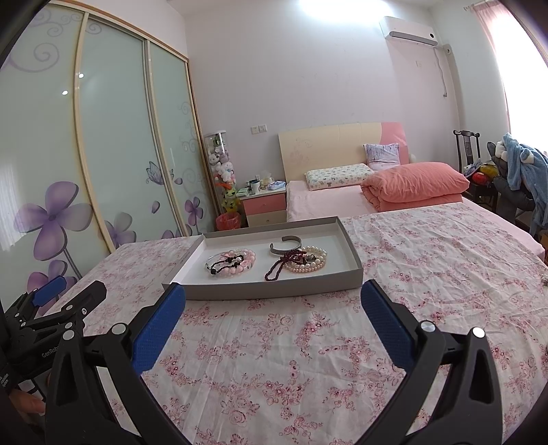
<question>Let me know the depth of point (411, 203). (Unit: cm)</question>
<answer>106.3 cm</answer>
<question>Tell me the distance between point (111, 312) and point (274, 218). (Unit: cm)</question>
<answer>190.9 cm</answer>
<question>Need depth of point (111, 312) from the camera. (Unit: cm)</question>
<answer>29.5 cm</answer>
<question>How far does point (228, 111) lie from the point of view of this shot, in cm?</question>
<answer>211.6 cm</answer>
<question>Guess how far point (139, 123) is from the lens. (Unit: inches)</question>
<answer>47.8 in</answer>
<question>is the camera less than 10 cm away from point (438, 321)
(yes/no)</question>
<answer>no</answer>
